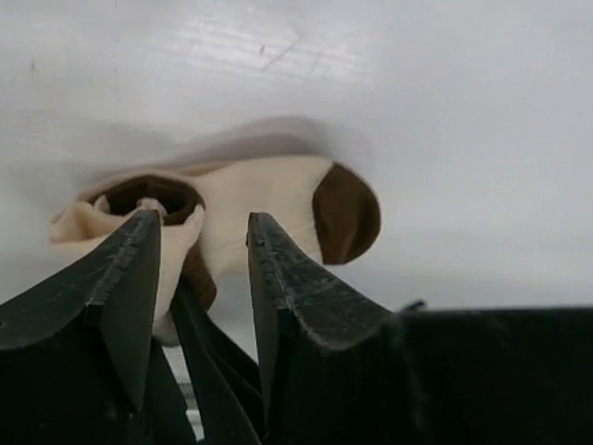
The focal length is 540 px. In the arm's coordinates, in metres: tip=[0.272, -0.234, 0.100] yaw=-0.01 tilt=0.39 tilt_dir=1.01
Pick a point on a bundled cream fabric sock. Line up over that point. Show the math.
Bundled cream fabric sock: pixel (320, 203)
Going straight down, the gripper lands at: (163, 88)
Offset right in the picture ≈ 0.073 m
Offset up in the picture ≈ -0.065 m
Picture right, in the arm's axes = (cos(yaw), sin(yaw)) = (cos(-0.01), sin(-0.01)) = (1.000, -0.010)
Picture up, in the arm's axes = (-sin(yaw), cos(yaw)) = (0.010, 1.000)
Move = offset right · picture right + offset up · picture up = 0.073 · (1.000, -0.010) + (-0.065) · (0.010, 1.000) = (0.072, -0.066) m
New position = tip + move = (0.272, -0.234) + (0.072, -0.066) = (0.344, -0.300) m
Length of the move = √(0.072² + (-0.066)²) = 0.098 m
Lined up to begin with (within 0.02 m)? 0.098 ≥ 0.02, so no
